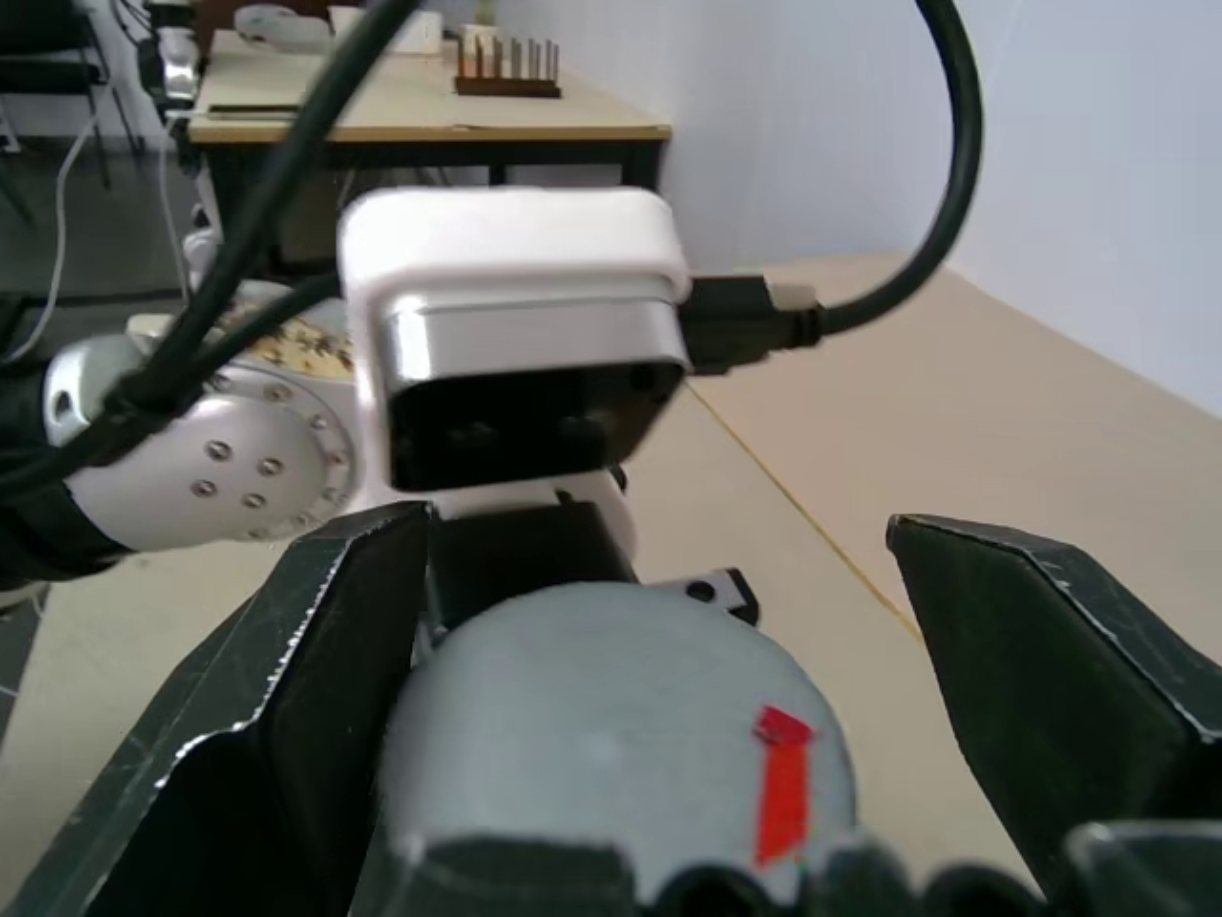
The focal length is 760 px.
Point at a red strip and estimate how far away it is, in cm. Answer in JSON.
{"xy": [783, 831], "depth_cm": 7.2}
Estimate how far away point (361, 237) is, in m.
0.099
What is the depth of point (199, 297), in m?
0.109
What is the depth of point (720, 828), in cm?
7.1
